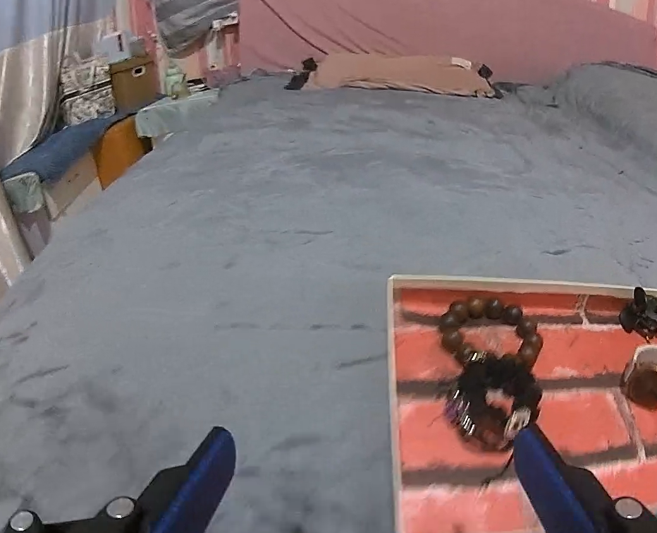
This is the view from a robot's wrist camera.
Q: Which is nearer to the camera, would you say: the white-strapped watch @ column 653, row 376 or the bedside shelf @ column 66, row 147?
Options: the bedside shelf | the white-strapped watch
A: the white-strapped watch
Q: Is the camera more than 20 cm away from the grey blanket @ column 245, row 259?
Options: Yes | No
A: Yes
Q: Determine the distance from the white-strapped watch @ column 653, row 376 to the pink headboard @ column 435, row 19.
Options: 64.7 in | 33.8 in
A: 64.7 in
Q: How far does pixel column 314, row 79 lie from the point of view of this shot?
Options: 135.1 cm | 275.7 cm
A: 135.1 cm
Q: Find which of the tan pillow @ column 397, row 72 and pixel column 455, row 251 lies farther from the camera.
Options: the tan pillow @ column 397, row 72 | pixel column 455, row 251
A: the tan pillow @ column 397, row 72
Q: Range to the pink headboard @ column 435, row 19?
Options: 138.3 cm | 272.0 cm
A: 138.3 cm
